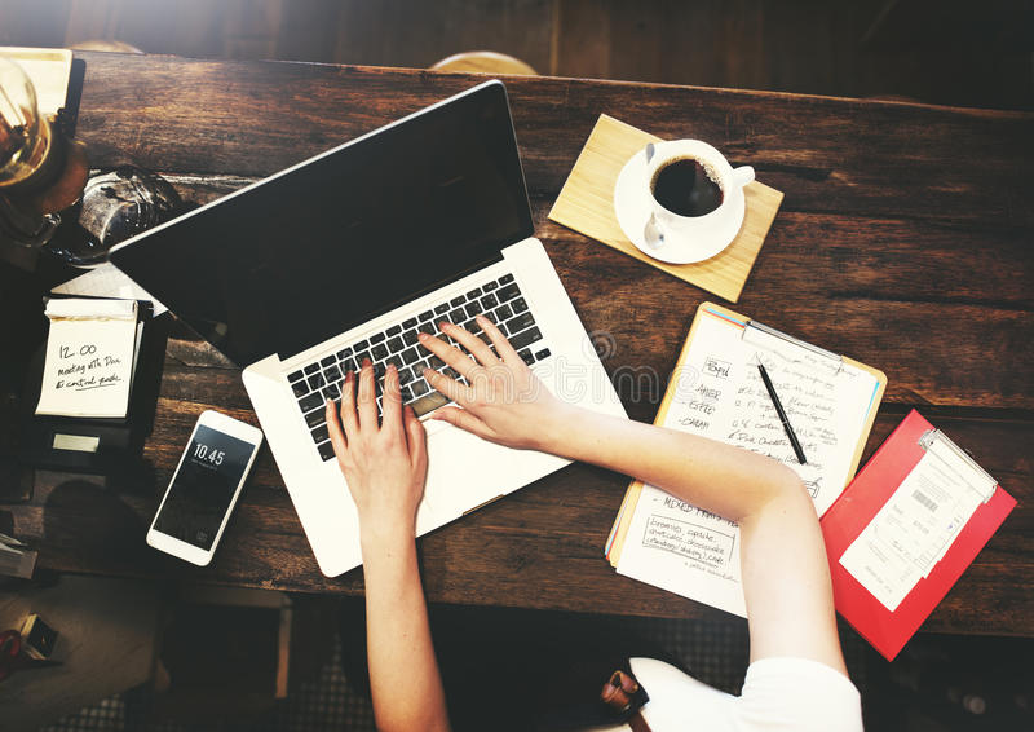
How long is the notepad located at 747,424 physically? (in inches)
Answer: about 12.5 inches
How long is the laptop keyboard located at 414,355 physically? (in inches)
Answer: about 10.8 inches
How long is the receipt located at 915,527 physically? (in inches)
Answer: about 6.9 inches
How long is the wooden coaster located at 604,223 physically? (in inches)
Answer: about 9.2 inches
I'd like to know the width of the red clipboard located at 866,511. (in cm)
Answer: about 17.1 centimetres
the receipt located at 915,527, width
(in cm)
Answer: about 8.5 centimetres
